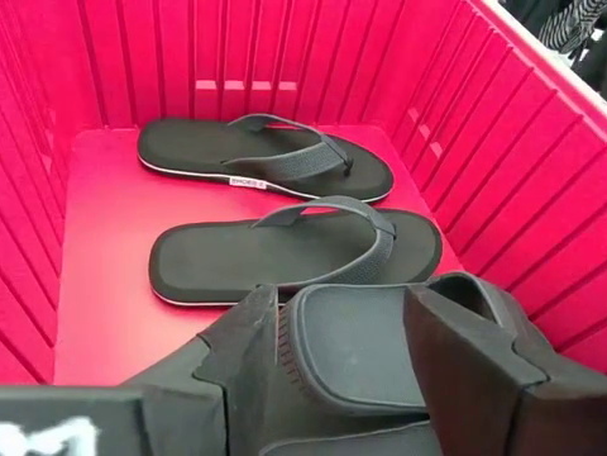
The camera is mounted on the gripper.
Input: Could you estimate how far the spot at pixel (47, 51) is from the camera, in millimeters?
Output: Maybe 373 millimeters.
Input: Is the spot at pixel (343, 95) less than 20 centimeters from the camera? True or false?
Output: false
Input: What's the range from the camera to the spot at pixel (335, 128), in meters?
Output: The depth is 0.550 meters.
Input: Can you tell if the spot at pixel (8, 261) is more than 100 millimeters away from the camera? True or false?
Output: true
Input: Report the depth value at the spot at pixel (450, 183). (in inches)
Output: 17.8 inches from the camera.
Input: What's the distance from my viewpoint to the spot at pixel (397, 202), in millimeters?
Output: Looks like 486 millimeters.
